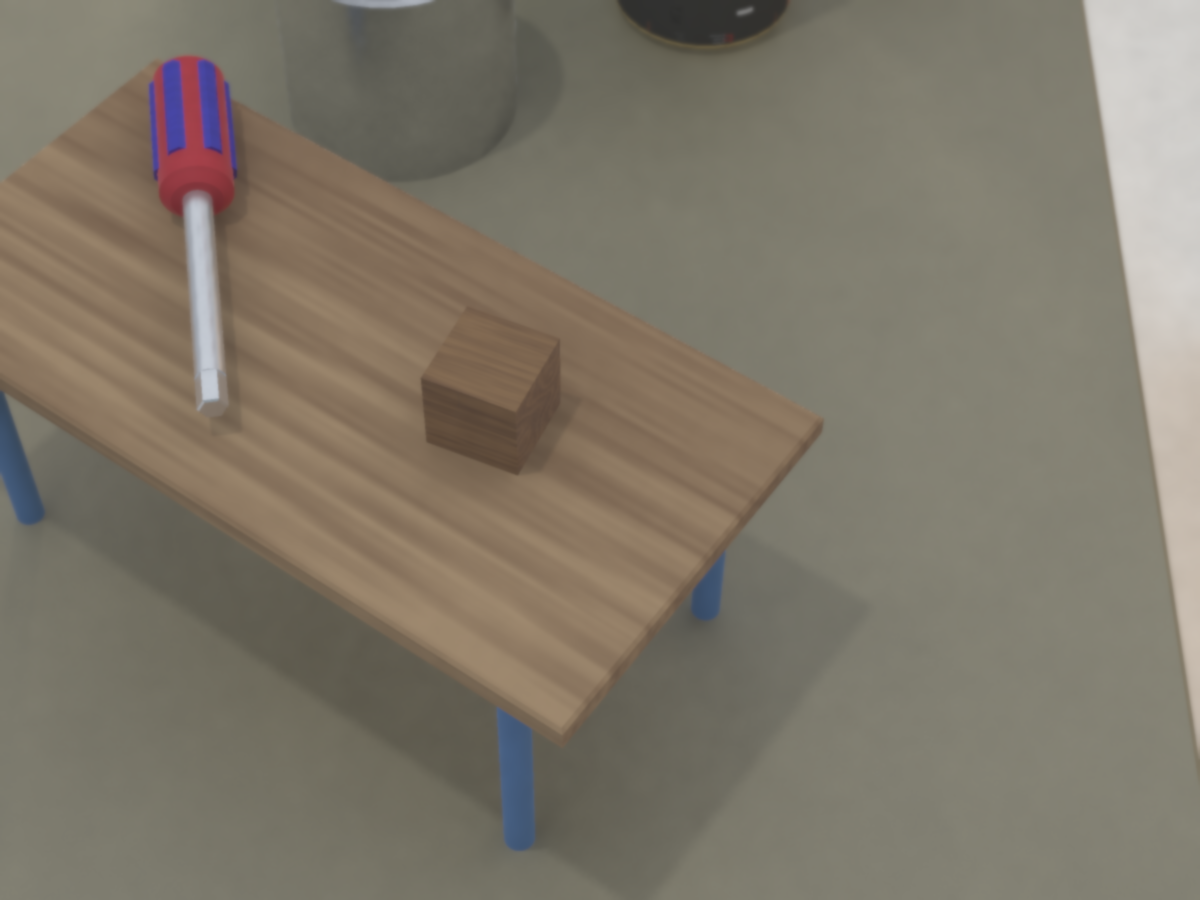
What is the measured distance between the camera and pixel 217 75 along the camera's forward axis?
579 mm

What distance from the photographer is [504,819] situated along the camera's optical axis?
0.55 m

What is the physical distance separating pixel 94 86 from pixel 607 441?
1.019 feet

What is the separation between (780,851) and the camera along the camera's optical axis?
1.836ft

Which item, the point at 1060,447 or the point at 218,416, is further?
the point at 1060,447

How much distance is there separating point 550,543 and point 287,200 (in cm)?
13.7

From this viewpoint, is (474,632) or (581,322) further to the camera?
(581,322)

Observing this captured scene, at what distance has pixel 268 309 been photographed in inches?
21.58

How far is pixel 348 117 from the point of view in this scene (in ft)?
2.27

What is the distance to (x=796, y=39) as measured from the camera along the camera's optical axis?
2.488ft

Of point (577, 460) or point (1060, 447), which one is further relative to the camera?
point (1060, 447)

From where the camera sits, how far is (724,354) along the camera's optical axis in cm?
66.6

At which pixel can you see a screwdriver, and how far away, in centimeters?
(197, 198), 55.2 centimeters

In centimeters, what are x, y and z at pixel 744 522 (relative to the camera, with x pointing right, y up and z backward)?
(3.6, -1.8, -51.4)

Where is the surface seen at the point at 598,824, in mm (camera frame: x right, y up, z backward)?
(0, -102, -564)

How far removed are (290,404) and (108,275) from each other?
6.9 cm

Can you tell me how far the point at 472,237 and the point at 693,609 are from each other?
0.13 meters

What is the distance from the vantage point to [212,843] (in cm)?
55.9
